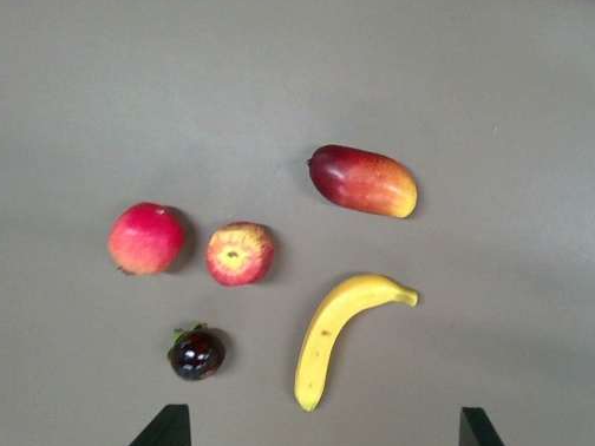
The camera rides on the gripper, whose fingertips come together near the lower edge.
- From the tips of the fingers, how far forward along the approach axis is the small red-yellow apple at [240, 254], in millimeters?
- 323 mm or so.
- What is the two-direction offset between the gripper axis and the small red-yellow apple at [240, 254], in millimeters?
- About 109 mm left and 38 mm up.
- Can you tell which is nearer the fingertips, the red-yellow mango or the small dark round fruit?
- Go with the red-yellow mango.
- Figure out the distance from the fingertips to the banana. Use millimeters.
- approx 348 mm
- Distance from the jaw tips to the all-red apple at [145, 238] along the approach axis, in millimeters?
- 322 mm from the fingertips.
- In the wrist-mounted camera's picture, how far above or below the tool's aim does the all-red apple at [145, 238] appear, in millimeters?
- Shift 54 mm up to line up.
